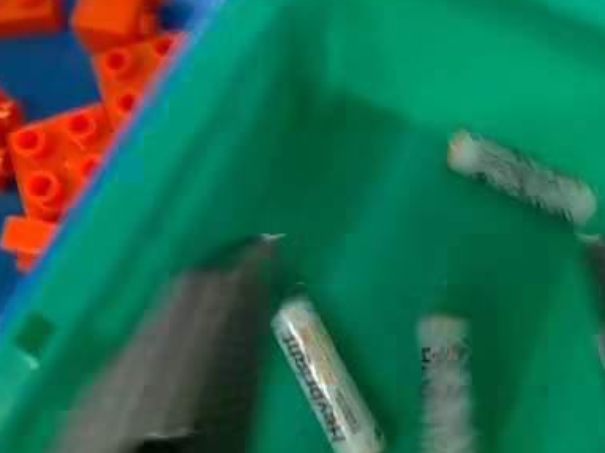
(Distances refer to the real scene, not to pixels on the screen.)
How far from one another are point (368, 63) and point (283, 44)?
0.149 feet

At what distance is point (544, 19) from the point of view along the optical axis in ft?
0.463

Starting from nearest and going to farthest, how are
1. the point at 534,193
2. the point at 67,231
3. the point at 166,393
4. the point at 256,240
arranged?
1. the point at 166,393
2. the point at 256,240
3. the point at 67,231
4. the point at 534,193

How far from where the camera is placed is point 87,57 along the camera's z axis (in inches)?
8.42

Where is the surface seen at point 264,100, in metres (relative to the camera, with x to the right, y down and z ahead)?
(-0.009, -0.032, 0.155)

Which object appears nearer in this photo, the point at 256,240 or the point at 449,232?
the point at 256,240

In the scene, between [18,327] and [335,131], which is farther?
[335,131]

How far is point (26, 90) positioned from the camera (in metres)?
0.212

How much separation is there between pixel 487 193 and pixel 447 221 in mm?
16

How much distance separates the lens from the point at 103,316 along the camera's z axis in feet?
0.408

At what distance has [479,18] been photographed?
151 millimetres

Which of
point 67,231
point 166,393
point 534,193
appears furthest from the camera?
point 534,193

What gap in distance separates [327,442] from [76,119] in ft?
0.405

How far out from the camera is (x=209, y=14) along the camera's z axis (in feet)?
0.456

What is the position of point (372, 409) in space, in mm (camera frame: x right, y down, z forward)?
(20, 53, 181)

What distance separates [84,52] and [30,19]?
0.80 inches

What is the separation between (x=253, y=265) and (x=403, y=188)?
0.122 meters

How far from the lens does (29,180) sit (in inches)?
7.48

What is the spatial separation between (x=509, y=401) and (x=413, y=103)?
96 millimetres

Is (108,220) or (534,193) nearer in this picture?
(108,220)

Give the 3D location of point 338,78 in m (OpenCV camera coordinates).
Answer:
(0.012, -0.048, 0.200)

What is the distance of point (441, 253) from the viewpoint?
19.3 cm

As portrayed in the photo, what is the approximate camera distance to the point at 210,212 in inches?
5.93
